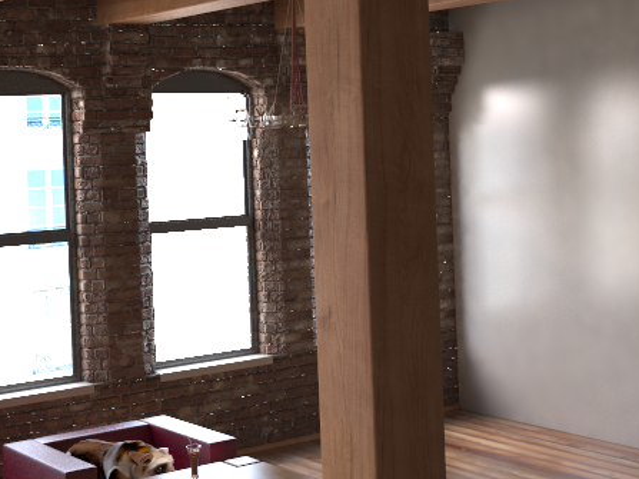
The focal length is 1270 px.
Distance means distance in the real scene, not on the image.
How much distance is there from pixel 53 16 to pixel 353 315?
5.01 meters

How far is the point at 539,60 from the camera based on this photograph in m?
9.63

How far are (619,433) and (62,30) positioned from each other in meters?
4.89

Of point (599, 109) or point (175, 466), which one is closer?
point (175, 466)

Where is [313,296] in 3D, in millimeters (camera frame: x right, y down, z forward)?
(-44, 435, 9787)

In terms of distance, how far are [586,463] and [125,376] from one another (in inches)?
127

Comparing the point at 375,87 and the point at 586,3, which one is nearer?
the point at 375,87

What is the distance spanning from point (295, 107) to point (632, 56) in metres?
3.32

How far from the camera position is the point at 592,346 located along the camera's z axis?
372 inches

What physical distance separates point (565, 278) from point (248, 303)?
2404mm

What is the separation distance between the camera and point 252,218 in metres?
9.59

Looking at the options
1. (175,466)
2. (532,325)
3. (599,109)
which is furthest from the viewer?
(532,325)

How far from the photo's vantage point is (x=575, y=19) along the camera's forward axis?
30.5 ft

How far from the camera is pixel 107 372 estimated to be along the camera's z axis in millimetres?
8773

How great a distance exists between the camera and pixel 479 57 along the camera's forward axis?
10.1m

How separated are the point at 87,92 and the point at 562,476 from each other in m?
4.08

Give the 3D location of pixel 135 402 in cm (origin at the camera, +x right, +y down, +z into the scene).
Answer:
(-128, 113, 891)

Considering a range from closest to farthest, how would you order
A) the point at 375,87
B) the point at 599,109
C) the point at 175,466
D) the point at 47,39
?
the point at 375,87 → the point at 175,466 → the point at 47,39 → the point at 599,109

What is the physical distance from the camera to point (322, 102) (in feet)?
13.4

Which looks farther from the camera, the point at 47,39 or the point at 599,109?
the point at 599,109

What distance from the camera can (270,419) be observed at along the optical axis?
9580 millimetres

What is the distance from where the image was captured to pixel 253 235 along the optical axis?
9604 millimetres

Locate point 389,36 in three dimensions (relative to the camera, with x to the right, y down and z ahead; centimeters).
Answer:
(22, -64, 396)
